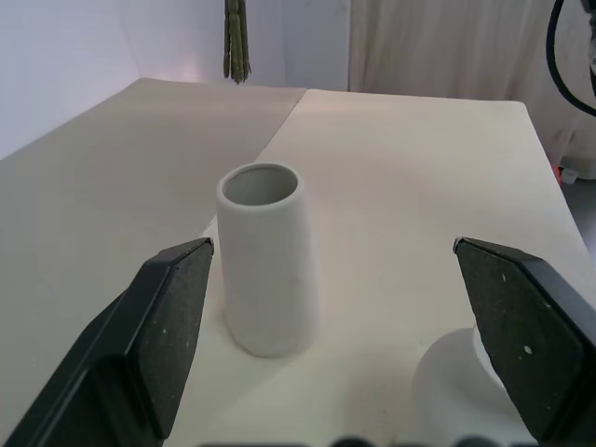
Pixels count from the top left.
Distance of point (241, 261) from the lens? 25.1 cm
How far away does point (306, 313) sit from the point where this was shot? 29.3 cm
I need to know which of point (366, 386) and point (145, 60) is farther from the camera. point (145, 60)
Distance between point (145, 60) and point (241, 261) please 82.5 cm
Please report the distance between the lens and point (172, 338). 7.2 cm
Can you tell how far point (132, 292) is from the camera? 6.8 cm
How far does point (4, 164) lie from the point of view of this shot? 60.0 cm
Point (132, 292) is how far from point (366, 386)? 23.1 cm
